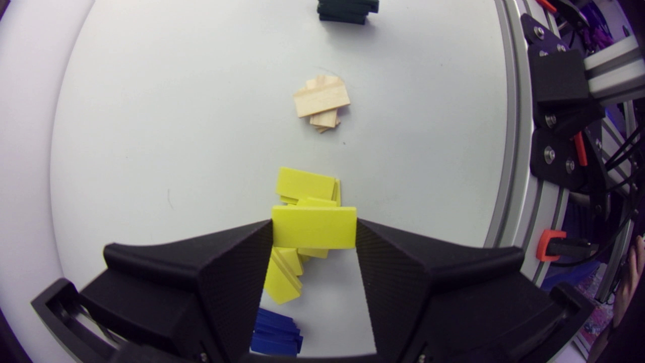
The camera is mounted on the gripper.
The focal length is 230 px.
Input: I'm wondering whether the bright yellow domino brick at pixel <301, 184> is less wide than 3cm. (Y/N)
Output: Y
Input: what length is the bright yellow domino brick at pixel <301, 184>
Give it in cm. A rough figure will do.
Output: ~4cm
